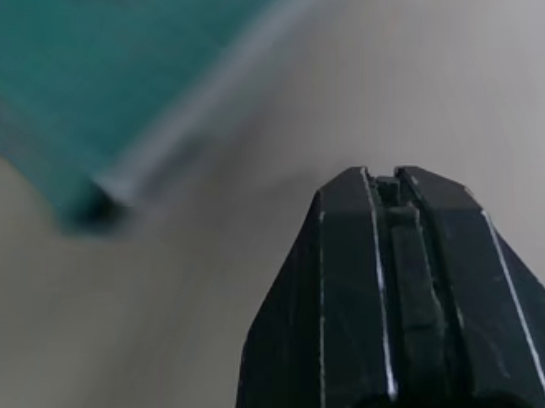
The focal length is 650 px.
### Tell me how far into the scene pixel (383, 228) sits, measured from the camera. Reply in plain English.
I'd say 2.8 inches.

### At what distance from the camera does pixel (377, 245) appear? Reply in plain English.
I'd say 2.7 inches.

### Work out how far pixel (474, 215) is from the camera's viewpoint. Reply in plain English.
It's about 3.0 inches away.

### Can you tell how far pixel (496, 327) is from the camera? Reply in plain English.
Around 2.5 inches.

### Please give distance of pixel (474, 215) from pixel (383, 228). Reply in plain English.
I get 0.5 inches.

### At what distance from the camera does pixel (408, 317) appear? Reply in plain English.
Approximately 2.5 inches.

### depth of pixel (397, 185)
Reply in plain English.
3.3 inches or so.

